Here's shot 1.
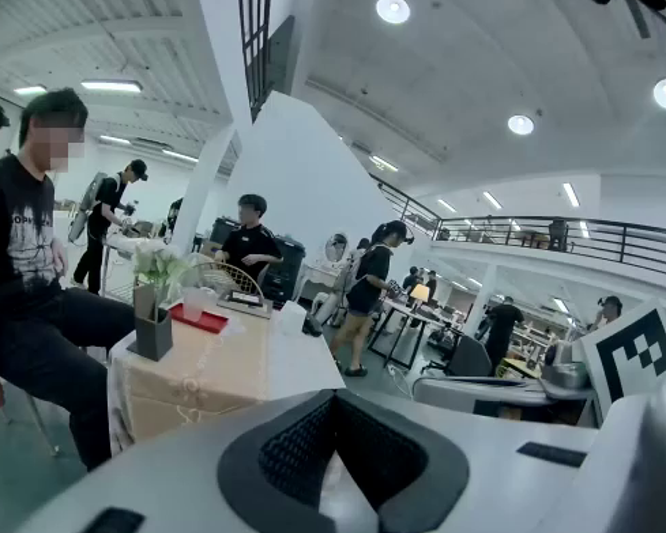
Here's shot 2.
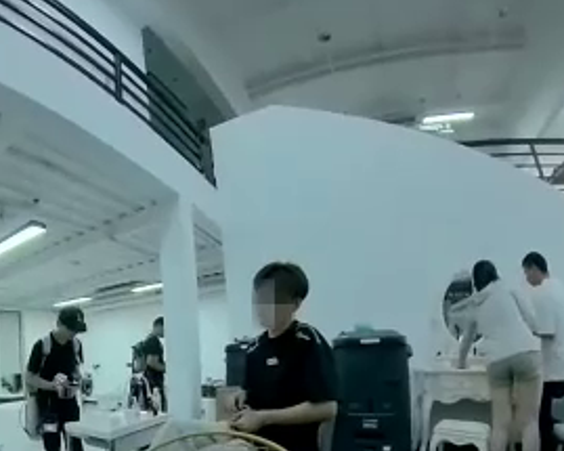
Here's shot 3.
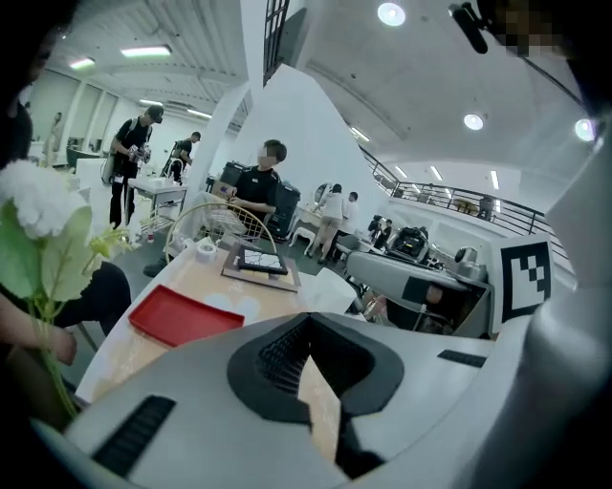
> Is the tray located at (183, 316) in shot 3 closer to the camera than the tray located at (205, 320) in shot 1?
Yes
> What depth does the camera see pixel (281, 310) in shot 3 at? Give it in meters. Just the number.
0.3
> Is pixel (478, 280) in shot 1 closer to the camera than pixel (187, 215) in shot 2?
No
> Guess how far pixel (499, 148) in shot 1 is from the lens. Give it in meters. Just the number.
4.0
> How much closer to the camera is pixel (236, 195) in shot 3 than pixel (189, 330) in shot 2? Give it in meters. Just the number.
1.1
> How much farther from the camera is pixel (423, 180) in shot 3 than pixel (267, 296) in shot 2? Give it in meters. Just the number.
3.0
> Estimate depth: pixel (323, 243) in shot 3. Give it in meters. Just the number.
2.8
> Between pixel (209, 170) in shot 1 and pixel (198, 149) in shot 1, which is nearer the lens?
pixel (209, 170) in shot 1
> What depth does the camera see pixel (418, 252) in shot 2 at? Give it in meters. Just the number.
3.1
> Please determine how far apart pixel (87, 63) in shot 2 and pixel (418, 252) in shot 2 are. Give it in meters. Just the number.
3.1
